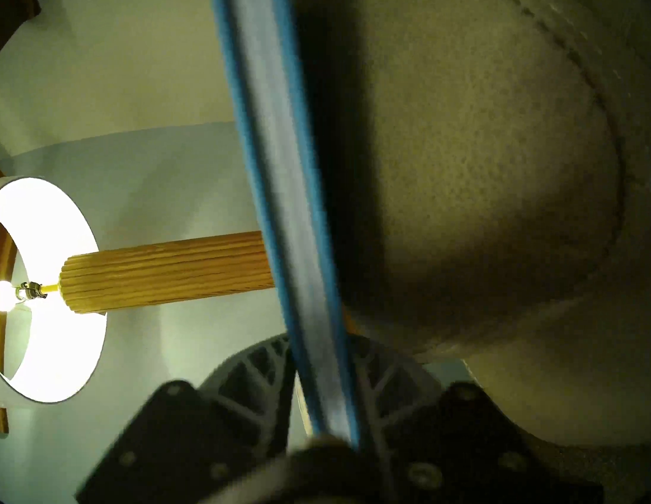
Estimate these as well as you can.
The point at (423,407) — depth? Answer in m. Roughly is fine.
0.07 m or so.
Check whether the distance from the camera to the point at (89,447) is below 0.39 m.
No
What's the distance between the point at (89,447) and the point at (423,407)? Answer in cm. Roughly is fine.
I'd say 103 cm.
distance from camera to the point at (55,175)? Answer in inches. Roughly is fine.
Looks like 39 in.
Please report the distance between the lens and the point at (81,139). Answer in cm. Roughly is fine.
106 cm, roughly.
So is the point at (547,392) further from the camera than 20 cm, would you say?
No
